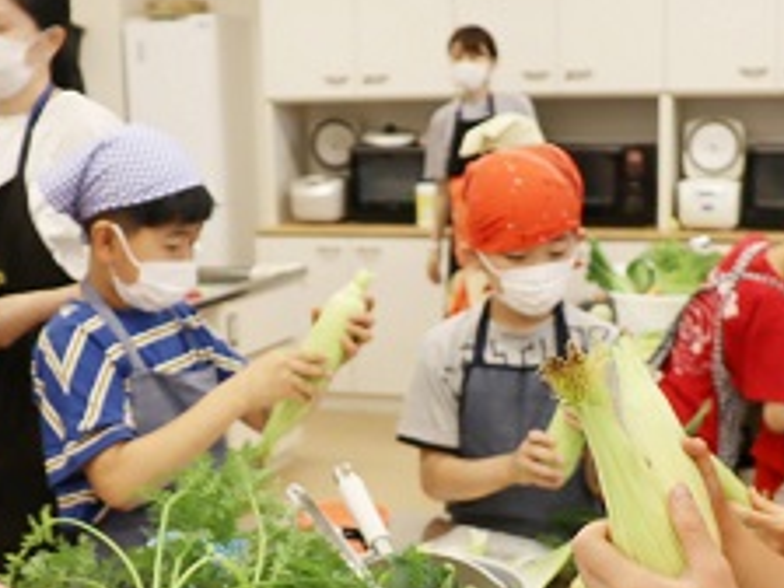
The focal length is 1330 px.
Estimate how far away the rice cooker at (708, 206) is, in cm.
676.6
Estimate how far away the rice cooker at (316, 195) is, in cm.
758.2
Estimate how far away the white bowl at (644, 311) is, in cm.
376.2
